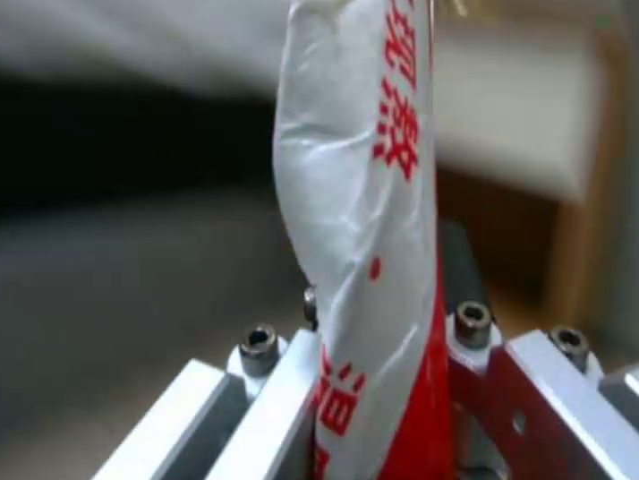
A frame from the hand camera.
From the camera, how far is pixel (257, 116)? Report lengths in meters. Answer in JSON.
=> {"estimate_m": 0.71}
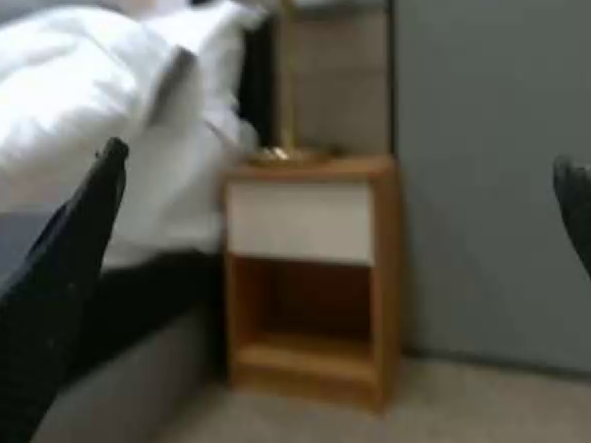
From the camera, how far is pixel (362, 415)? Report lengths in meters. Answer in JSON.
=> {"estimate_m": 1.12}
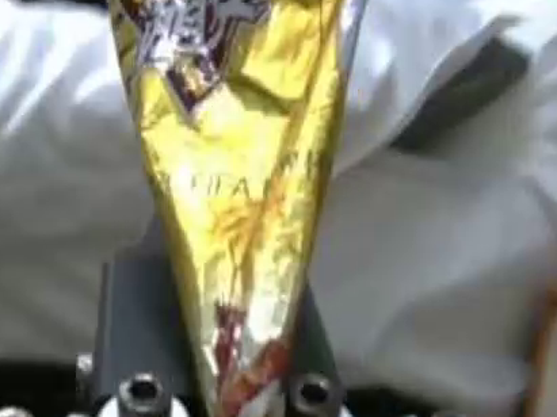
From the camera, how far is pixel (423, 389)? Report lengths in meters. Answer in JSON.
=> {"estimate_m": 0.77}
